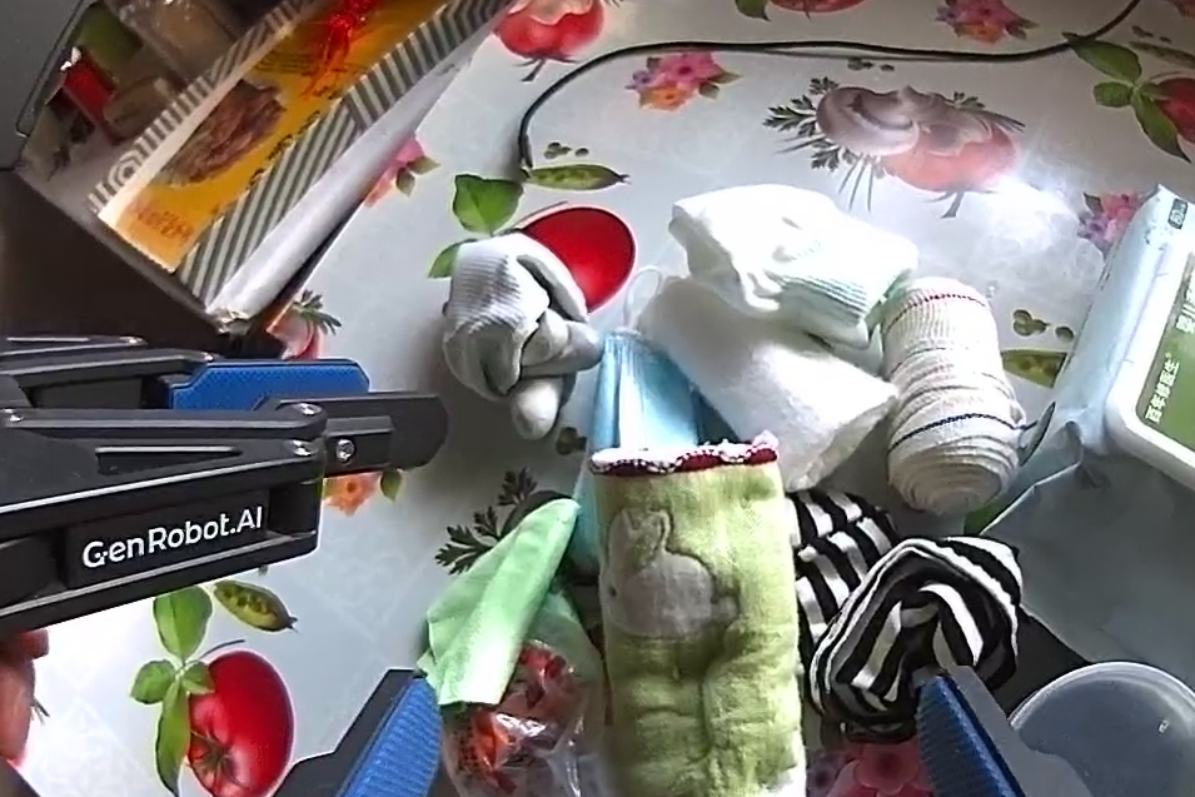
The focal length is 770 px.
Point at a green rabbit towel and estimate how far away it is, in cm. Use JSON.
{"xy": [700, 609], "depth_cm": 20.8}
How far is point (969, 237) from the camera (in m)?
0.301
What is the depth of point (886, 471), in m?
0.253
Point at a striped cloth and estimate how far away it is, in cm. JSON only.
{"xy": [895, 616], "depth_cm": 20.9}
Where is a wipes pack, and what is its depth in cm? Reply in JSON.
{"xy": [1165, 486], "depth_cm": 18.3}
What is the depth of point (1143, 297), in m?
0.208
